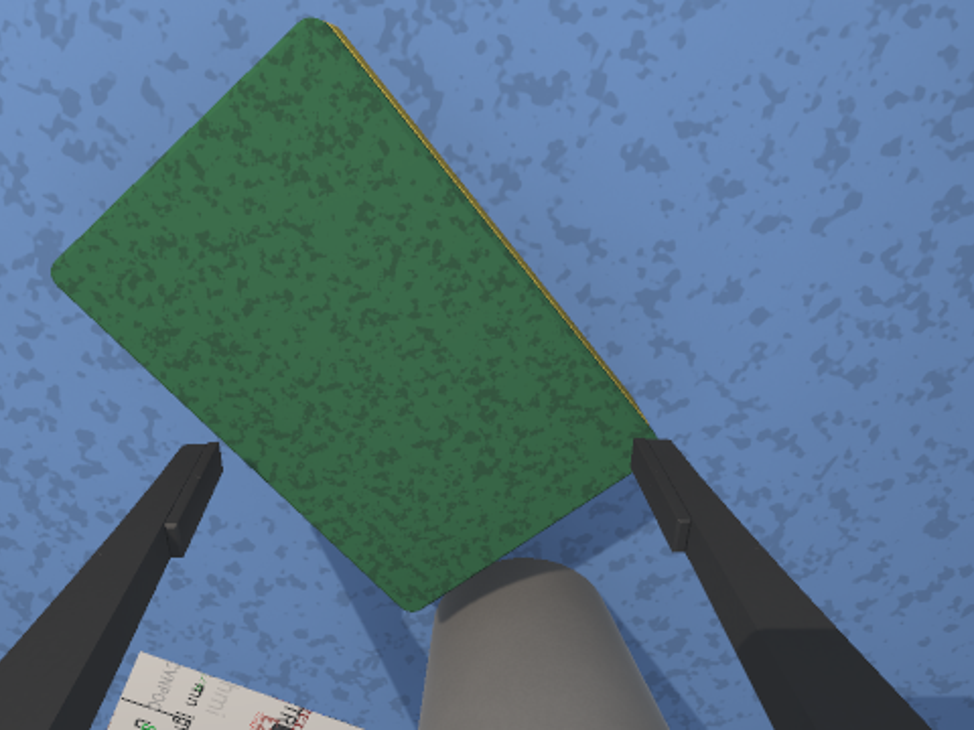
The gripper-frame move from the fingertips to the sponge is 1.4 cm to the left, 2.5 cm up and 0.7 cm forward.
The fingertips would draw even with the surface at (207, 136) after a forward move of 0.8 cm.
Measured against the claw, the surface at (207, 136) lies left.
